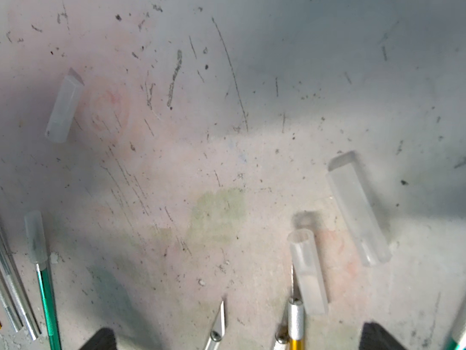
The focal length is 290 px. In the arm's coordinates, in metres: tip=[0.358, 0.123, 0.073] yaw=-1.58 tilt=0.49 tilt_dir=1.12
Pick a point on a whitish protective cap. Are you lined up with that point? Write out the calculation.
Whitish protective cap: at (70, 92)
Where the gripper would land: (286, 248)
Gap right in the picture ≈ -0.146 m
Gap up in the picture ≈ 0.073 m
Picture right, in the arm's axes = (cos(yaw), sin(yaw)) = (cos(-1.58), sin(-1.58)) = (-0.009, -1.000)
Picture up, in the arm's axes = (-sin(yaw), cos(yaw)) = (1.000, -0.009)
Move = gap right × picture right + gap up × picture up = -0.146 × (-0.009, -1.000) + 0.073 × (1.000, -0.009) = (0.074, 0.145) m
Goal = tip + move = (0.358, 0.123) + (0.074, 0.145) = (0.432, 0.268) m
Distance to move = √(0.074² + 0.145²) = 0.163 m
Lined up (within 0.02 m)? 0.163 ≥ 0.02, so no
